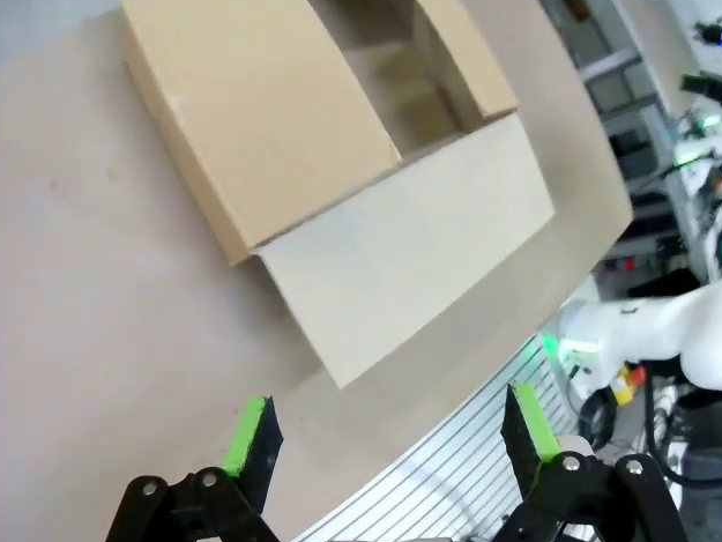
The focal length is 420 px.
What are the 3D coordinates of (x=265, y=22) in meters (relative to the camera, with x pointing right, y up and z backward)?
(-0.073, 0.190, -0.276)

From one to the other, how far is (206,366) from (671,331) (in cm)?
73.0

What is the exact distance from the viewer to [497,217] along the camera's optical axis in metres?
0.42

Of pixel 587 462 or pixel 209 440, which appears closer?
pixel 587 462

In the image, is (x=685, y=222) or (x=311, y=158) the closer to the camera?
(x=311, y=158)

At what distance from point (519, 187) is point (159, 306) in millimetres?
390

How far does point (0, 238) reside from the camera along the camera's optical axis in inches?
11.03

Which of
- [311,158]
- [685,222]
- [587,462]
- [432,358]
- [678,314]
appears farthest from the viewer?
[685,222]

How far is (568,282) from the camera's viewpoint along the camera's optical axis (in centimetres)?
61.9

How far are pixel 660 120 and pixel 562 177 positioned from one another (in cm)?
108.8

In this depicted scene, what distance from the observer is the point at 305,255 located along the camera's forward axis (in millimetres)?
319

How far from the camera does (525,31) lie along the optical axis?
0.64 metres

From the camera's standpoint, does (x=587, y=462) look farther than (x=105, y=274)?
No

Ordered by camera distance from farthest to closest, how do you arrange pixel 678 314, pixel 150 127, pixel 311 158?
pixel 678 314
pixel 150 127
pixel 311 158

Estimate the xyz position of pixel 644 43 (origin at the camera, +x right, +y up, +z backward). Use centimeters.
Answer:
(109.6, 88.4, -118.3)

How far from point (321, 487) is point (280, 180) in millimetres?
318

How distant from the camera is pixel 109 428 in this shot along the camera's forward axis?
0.32 m

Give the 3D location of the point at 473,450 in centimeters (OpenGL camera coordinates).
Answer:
(19.9, -31.7, -68.0)

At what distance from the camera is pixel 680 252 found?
142.1cm

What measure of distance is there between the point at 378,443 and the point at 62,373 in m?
0.34

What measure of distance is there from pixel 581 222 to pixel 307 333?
55.0 cm

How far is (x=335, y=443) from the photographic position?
0.42 m

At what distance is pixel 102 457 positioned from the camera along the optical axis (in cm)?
30.9
